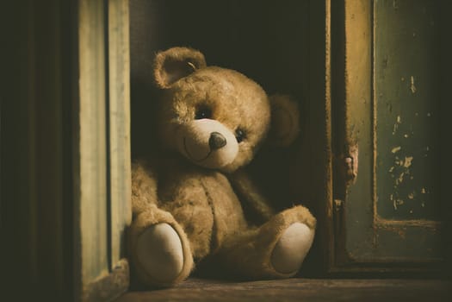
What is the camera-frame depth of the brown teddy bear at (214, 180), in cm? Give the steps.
Opposite edges: (172, 47), (171, 286)
Physical size across the view ~ 28.9 cm
Apparent size = sqrt((172 - 171)**2 + (286 - 47)**2) = 239 px
Focal length ~ 1140 px
Distance = focal length * physical size / apparent size = 1140 * 28.9 / 239 = 137.8 cm
